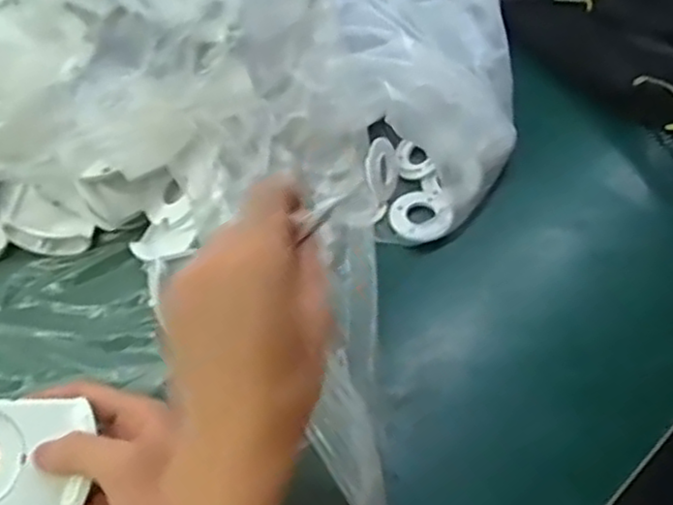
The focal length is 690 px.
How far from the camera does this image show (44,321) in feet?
1.540

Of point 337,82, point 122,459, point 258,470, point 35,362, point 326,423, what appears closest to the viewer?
point 258,470

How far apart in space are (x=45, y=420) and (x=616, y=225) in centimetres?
38.9

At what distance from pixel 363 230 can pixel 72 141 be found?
0.207 meters

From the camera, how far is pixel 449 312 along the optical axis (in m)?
0.464

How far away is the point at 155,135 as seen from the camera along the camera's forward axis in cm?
46.1

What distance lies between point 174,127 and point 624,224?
32.4cm

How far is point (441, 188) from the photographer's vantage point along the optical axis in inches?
20.02

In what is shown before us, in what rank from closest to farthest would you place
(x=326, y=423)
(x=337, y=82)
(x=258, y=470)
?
(x=258, y=470), (x=326, y=423), (x=337, y=82)

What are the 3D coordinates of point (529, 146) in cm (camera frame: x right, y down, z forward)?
(15.4, -8.5, 54.4)

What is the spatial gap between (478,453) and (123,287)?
0.848 ft

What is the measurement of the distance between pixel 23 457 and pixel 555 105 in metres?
0.447

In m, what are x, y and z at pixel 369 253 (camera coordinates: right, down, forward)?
(0.023, 0.000, 0.470)

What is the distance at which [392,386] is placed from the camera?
0.425 m

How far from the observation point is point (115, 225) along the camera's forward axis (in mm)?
497

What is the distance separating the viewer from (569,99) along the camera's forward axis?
55.3cm

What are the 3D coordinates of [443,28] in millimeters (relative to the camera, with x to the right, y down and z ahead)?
(89, -184, 560)

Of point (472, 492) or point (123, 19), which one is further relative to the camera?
point (123, 19)

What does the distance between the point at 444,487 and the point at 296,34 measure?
0.328 m

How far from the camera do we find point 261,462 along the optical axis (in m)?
0.281

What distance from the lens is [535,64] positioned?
0.578m

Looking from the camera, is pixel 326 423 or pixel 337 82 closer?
pixel 326 423
